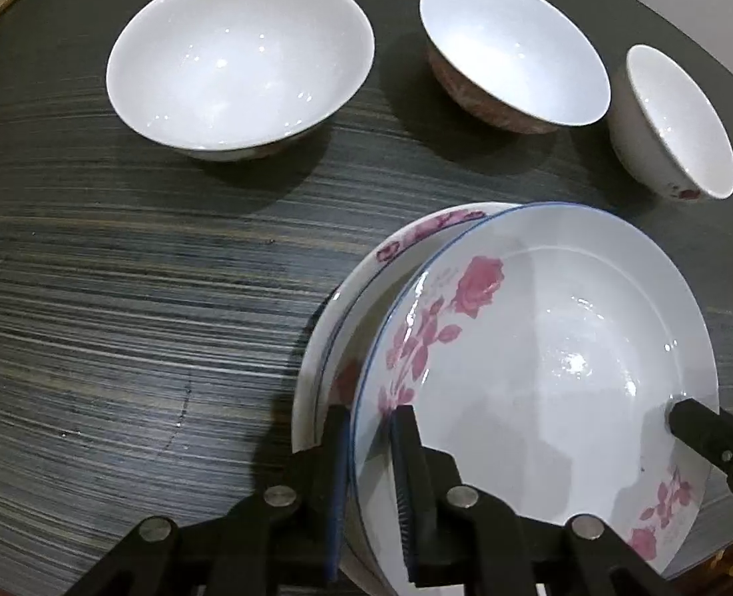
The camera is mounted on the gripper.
Question: i need the depth for pixel (480, 473)
I need it in centimetres. Answer in a sentence.
Answer: It's roughly 13.7 centimetres from the lens.

Question: How far away does the dark striped round table at (77, 313) sit from the point where this was shot, in centimetres? Answer in a sentence. If it isn't there, say can't see it.
Answer: I'd estimate 15.6 centimetres.

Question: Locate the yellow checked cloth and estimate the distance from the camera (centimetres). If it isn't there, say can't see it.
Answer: can't see it

